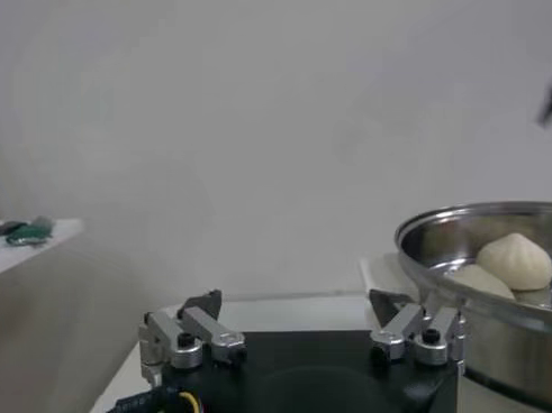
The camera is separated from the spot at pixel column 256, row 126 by 66.7 centimetres.
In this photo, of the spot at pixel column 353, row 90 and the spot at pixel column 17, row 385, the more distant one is the spot at pixel column 17, row 385.
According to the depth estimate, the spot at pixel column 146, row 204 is 71.3 centimetres from the camera.
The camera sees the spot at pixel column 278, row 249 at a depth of 72.0 centimetres.
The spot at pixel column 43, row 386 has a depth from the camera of 81.3 centimetres.
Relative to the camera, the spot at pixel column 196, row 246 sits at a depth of 72.7 centimetres.
